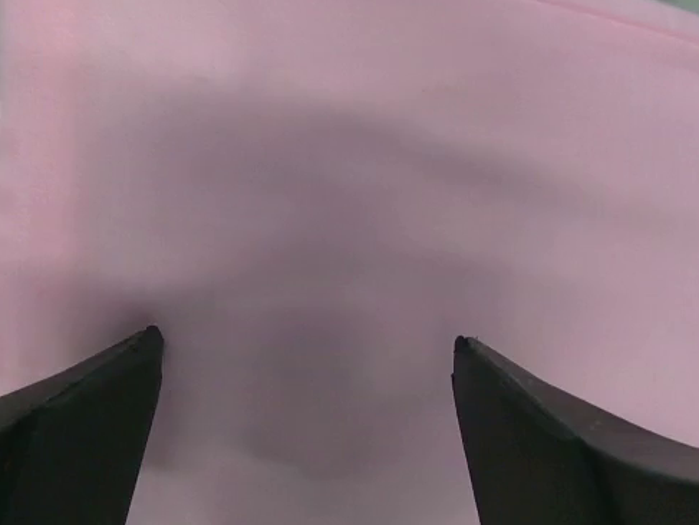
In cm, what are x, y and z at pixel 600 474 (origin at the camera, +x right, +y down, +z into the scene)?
(3.1, 2.6, 6.9)

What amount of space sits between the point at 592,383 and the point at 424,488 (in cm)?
6.9

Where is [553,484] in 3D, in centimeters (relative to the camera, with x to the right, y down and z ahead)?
(3.0, 3.3, 8.3)

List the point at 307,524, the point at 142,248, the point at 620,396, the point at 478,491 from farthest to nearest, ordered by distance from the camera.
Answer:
the point at 620,396 > the point at 307,524 > the point at 142,248 > the point at 478,491

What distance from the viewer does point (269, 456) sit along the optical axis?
0.166m

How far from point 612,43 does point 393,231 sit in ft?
0.297

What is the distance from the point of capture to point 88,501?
10.2cm

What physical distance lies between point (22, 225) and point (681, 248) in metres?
0.206

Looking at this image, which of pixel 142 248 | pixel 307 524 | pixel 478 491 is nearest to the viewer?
pixel 478 491

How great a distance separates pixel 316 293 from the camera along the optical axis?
0.163 m

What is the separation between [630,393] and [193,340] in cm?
15.3

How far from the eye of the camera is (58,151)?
0.138 metres

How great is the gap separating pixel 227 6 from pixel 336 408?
116mm

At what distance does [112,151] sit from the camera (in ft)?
0.465

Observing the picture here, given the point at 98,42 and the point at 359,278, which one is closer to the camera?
the point at 98,42

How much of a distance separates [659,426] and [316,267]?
14.4 centimetres

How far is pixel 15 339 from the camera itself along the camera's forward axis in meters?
0.141

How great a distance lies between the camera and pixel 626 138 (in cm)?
18.4

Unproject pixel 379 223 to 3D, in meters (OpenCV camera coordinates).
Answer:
(0.009, -0.011, 0.165)

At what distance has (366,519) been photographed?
179 mm

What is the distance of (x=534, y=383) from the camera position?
10.8 cm

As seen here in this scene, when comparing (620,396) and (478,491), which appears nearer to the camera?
(478,491)

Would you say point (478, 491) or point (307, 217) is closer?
point (478, 491)
